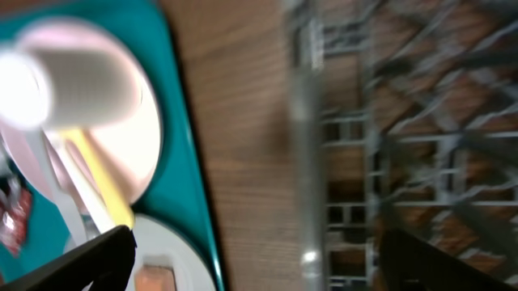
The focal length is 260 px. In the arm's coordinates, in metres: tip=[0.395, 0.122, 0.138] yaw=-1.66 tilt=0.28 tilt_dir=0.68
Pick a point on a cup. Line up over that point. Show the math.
Cup: pixel (70, 88)
Going straight down, the gripper lands at: (289, 146)
Error right in the picture ≈ -0.146 m
Error up in the picture ≈ 0.051 m
Picture right, in the arm's axes = (cos(yaw), sin(yaw)) = (cos(-1.66), sin(-1.66)) = (-0.089, -0.996)
Picture up, in the arm's axes = (-sin(yaw), cos(yaw)) = (0.996, -0.089)
Move = error right · picture right + error up · picture up = -0.146 · (-0.089, -0.996) + 0.051 · (0.996, -0.089) = (0.064, 0.141) m
New position = tip + move = (0.395, 0.122) + (0.064, 0.141) = (0.459, 0.263) m
Distance to move = √(0.064² + 0.141²) = 0.155 m
Lined up already (within 0.02 m)? 0.155 ≥ 0.02, so no
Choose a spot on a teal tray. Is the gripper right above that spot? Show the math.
Teal tray: pixel (173, 200)
Going straight down, the gripper lands at: (289, 146)
Error right in the picture ≈ -0.117 m
Error up in the picture ≈ -0.064 m
Picture right, in the arm's axes = (cos(yaw), sin(yaw)) = (cos(-1.66), sin(-1.66)) = (-0.089, -0.996)
Picture up, in the arm's axes = (-sin(yaw), cos(yaw)) = (0.996, -0.089)
Move = error right · picture right + error up · picture up = -0.117 · (-0.089, -0.996) + (-0.064) · (0.996, -0.089) = (-0.053, 0.122) m
New position = tip + move = (0.395, 0.122) + (-0.053, 0.122) = (0.342, 0.244) m
Distance to move = √((-0.053)² + 0.122²) = 0.133 m
Lined up (within 0.02 m)? 0.133 ≥ 0.02, so no
